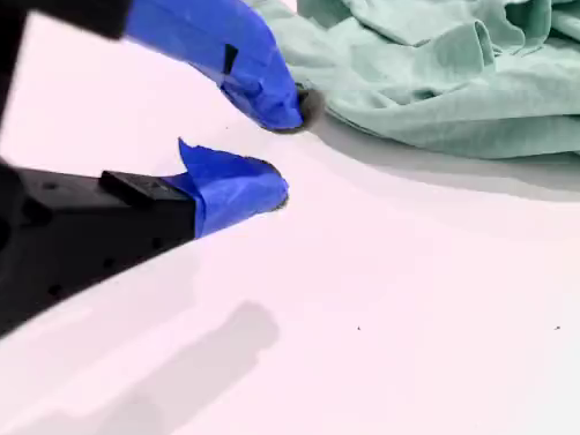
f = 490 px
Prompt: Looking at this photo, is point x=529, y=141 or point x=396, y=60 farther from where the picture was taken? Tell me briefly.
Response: Point x=396, y=60, I'd say.

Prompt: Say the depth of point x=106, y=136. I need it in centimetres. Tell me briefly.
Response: It's about 20.8 centimetres away.

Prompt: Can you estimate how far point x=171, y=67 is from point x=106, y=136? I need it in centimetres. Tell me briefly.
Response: Somewhere around 6.6 centimetres.

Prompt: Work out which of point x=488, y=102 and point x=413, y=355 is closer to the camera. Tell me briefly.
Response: Going with point x=413, y=355.

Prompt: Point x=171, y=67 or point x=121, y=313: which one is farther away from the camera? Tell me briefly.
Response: Point x=171, y=67 is further.

